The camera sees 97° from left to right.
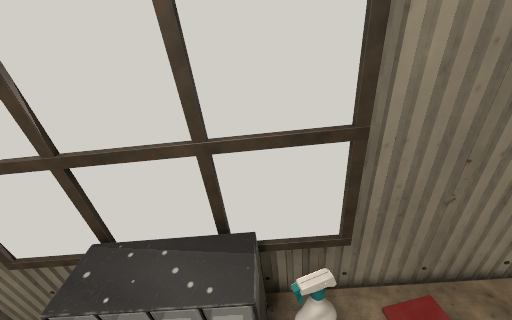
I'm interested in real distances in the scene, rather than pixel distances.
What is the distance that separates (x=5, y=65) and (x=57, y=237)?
42.2cm

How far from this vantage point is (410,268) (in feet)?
2.178

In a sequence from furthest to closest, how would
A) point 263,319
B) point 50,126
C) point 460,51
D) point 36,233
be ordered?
point 36,233 → point 263,319 → point 50,126 → point 460,51

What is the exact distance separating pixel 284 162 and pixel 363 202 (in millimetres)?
236

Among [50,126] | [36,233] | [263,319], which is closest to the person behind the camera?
[50,126]

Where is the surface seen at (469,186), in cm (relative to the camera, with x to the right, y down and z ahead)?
(49.0, 6.1, 51.7)

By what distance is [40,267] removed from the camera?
24.22 inches

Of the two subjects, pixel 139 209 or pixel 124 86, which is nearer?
pixel 124 86

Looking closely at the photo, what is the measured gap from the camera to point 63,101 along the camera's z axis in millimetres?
395

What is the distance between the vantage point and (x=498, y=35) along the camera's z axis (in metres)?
0.353

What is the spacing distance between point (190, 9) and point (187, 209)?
395 mm

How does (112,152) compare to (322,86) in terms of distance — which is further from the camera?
(112,152)

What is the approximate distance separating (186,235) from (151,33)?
44.8cm

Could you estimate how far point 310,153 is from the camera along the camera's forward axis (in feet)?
1.479

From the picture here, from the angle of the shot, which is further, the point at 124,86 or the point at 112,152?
the point at 112,152

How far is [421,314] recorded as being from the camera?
598 mm

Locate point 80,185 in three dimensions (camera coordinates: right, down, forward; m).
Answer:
(-0.381, 0.055, 0.490)

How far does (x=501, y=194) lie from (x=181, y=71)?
0.736m

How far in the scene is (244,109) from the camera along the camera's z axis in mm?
403

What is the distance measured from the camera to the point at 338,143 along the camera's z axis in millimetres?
439

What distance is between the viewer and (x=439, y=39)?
0.356 metres

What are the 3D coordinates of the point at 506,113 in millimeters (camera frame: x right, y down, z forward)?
(473, -88, 426)

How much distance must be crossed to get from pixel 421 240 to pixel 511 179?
236 mm
